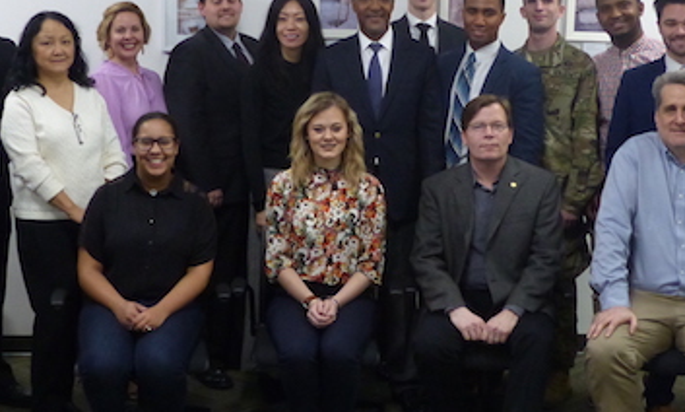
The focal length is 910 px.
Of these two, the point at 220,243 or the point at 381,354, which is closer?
the point at 381,354

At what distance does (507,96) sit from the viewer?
3.42 metres

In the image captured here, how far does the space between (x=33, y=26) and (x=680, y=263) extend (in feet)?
7.80

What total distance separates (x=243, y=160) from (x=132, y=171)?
62 centimetres

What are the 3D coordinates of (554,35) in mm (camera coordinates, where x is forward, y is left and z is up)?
(3712, -857, 689)

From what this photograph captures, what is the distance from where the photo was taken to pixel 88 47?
4.38 m

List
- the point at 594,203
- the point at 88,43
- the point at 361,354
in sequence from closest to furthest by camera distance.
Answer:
1. the point at 361,354
2. the point at 594,203
3. the point at 88,43

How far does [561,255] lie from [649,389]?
0.88m

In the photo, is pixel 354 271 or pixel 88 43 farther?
pixel 88 43

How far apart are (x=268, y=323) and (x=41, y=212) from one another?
36.1 inches

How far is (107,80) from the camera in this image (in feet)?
12.0

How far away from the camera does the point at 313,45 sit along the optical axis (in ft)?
11.8

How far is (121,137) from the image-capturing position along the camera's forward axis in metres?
3.63

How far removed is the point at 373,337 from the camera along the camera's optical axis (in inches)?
123

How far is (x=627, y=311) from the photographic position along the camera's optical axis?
2900 millimetres

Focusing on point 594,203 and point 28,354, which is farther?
point 28,354

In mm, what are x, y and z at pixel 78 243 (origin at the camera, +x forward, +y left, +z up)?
(3202, 936, -134)

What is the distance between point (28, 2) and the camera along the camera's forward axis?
4308mm

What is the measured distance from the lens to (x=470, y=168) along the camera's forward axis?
3.20m

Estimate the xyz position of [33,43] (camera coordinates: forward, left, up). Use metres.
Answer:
(3.27, 1.12, 0.59)

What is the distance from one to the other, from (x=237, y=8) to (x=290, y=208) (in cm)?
101

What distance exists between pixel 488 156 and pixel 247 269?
133 cm

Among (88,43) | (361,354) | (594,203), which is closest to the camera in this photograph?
(361,354)
